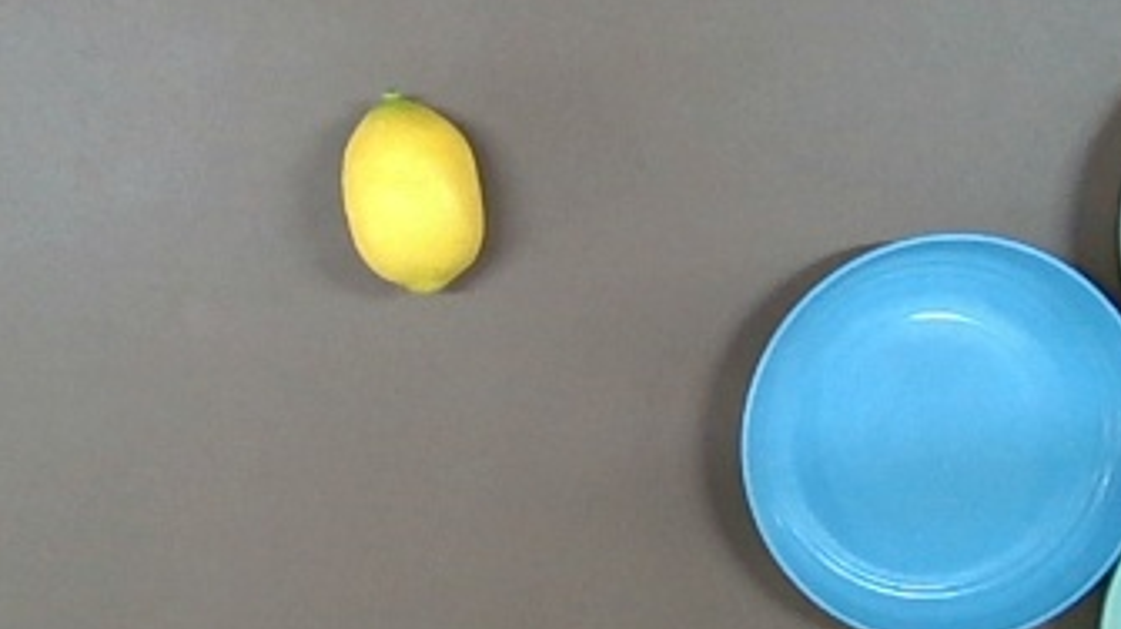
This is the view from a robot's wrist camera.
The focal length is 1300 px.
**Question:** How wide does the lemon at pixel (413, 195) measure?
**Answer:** 6.3 centimetres

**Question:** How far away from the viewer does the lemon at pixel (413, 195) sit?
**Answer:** 57.0 centimetres

